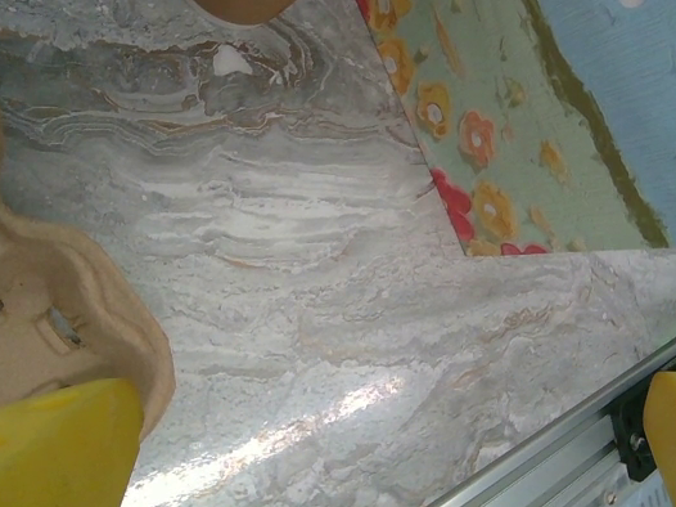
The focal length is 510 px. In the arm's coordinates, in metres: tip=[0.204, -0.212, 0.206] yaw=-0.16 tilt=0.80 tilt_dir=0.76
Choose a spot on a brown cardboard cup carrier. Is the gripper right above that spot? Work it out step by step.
Brown cardboard cup carrier: pixel (55, 317)
Spot straight below the gripper: (188, 336)
Offset right in the picture ≈ -0.058 m
Offset up in the picture ≈ 0.012 m
Picture right, in the arm's axes = (cos(yaw), sin(yaw)) = (cos(-0.16), sin(-0.16)) = (0.987, -0.159)
Picture up, in the arm's axes = (-sin(yaw), cos(yaw)) = (0.159, 0.987)
Move = offset right × picture right + offset up × picture up = -0.058 × (0.987, -0.159) + 0.012 × (0.159, 0.987) = (-0.055, 0.021) m
Target = tip + move = (0.204, -0.212) + (-0.055, 0.021) = (0.149, -0.191) m
Length of the move = √((-0.055)² + 0.021²) = 0.059 m
Lined up (within 0.02 m)? 0.059 ≥ 0.02, so no
